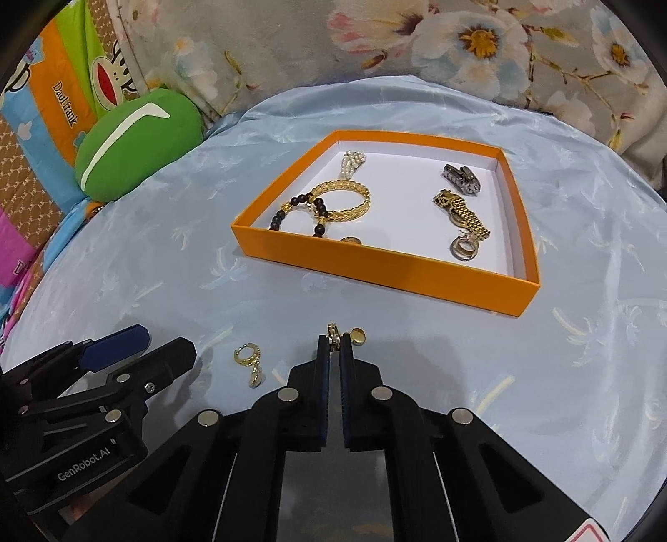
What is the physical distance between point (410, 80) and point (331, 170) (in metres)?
0.252

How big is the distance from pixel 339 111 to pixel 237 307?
0.361 meters

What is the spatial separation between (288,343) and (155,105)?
657 millimetres

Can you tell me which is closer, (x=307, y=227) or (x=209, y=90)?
(x=307, y=227)

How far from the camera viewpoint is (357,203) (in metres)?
0.225

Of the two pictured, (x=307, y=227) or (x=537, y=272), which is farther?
(x=307, y=227)

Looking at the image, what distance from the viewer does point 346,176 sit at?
25.5cm

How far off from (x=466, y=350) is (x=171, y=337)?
189mm

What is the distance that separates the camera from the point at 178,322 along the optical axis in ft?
0.531

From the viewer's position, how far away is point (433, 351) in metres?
0.127

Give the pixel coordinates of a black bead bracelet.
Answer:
(292, 211)

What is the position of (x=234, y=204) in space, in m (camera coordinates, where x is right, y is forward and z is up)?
(-0.111, 0.260, 0.083)

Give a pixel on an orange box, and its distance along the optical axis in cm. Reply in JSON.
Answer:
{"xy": [375, 271], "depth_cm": 15.3}

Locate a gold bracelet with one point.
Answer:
(346, 202)

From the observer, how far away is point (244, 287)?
0.176 m

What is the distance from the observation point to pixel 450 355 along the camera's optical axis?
0.124 meters

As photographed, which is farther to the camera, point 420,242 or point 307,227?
point 307,227

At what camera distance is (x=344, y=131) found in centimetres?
28.6

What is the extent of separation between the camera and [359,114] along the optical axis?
1.124ft

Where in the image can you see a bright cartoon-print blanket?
(63, 104)

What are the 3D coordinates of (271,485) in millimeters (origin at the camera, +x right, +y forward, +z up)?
(-14, 44, -46)

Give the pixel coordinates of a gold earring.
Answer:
(334,332)
